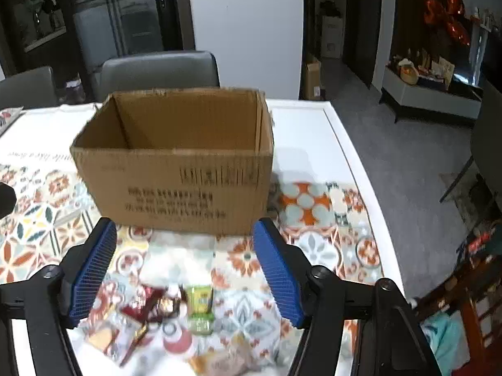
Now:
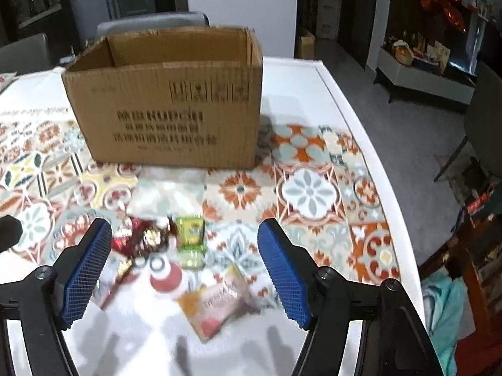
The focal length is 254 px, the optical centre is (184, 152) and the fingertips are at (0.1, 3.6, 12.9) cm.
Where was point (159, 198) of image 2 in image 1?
[170, 265]
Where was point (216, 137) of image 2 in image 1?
[225, 213]
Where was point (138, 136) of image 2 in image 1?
[149, 208]
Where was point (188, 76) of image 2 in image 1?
[198, 164]
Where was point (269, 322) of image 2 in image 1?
out of view
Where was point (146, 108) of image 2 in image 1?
[157, 187]
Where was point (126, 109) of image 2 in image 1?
[137, 186]
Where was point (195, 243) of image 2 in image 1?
[204, 312]
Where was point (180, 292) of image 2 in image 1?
[190, 353]
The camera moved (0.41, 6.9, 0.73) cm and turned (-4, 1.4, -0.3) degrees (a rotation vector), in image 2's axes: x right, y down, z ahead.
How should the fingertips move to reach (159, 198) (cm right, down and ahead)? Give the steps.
In image 1: (170, 265)
Lens distortion: too large to triangulate
Depth ≈ 31.3 cm
Right of the camera = (x − centre x) × depth / focal length = (159 − 184) × 31.3 / 254 = -3.1 cm
Down from the camera = (y − centre y) × depth / focal length = (198 − 152) × 31.3 / 254 = 5.7 cm
From the fingertips = (right, down, depth) − fingertips = (-3.1, 5.7, 31.3) − (0.1, 3.6, 12.9) = (-3.2, 2.1, 18.4) cm
Would closing now pinch that exact spot? no
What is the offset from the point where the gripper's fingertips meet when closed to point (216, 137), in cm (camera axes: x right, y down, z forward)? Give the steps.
In image 1: (225, 213)
Lens distortion: small
Without the rotation = (225, 213) rotated by (4, -1.4, 0.3) degrees = (218, 195)
Shift in y = 195 − 137 = 58 px
Pixels from centre = 195 − 152 = 43 px
Depth = (focal length × move down − pixels from centre × move ahead) / shift = (254 × 6.9 − 43 × 0.73) / 58 = (1752.6 − 31.39) / 58 = 1721.21 / 58 = 29.7 cm
Right of the camera = (x − centre x) × depth / focal length = (216 − 184) × 29.7 / 254 = 3.7 cm
Down from the camera = (y − centre y) × depth / focal length = (137 − 152) × 29.7 / 254 = -1.8 cm
From the fingertips = (right, down, depth) − fingertips = (3.7, -1.8, 29.7) − (0.1, 3.6, 12.9) = (3.6, -5.4, 16.8) cm
Would closing now pinch that exact spot? no
